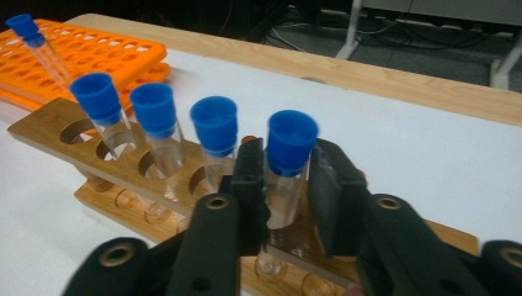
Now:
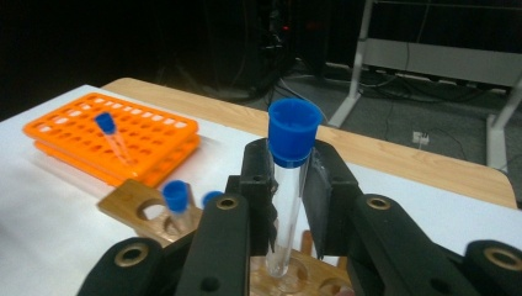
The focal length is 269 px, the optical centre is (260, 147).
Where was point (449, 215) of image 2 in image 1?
[474, 142]
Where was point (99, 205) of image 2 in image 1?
[9, 129]
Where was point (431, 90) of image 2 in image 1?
[433, 36]
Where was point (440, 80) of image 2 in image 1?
[443, 25]
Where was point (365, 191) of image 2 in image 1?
[370, 120]
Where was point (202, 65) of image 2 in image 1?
[185, 13]
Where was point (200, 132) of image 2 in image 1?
[170, 61]
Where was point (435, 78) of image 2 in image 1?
[438, 22]
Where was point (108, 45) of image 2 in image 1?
out of view
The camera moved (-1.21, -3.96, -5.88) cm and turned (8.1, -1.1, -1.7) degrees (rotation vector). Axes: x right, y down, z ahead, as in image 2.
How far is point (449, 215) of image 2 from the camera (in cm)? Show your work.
In image 1: (474, 142)
Lens distortion: small
Without the rotation = (474, 142) rotated by (-8.1, 1.1, 1.7) degrees = (484, 187)
Shift in x = 484 - 449 = 35 px
Pixels from centre = 484 - 260 = 224 px
Depth = (focal length * move right - pixels from centre * move ahead) / shift = (269 * (-1.21) - 224 * (-5.88)) / 35 = (-325.49 - (-1317.12)) / 35 = 991.63 / 35 = 28.3 cm
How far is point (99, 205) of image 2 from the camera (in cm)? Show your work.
In image 1: (9, 129)
Lens distortion: small
Without the rotation = (9, 129) rotated by (-8.1, 1.1, 1.7) degrees = (19, 160)
Shift in x = 19 - 99 = -80 px
Pixels from centre = 19 - 260 = -241 px
Depth = (focal length * move right - pixels from centre * move ahead) / shift = (269 * (-1.21) - (-241) * (-5.88)) / (-80) = (-325.49 - 1417.08) / (-80) = -1742.57 / (-80) = 21.8 cm
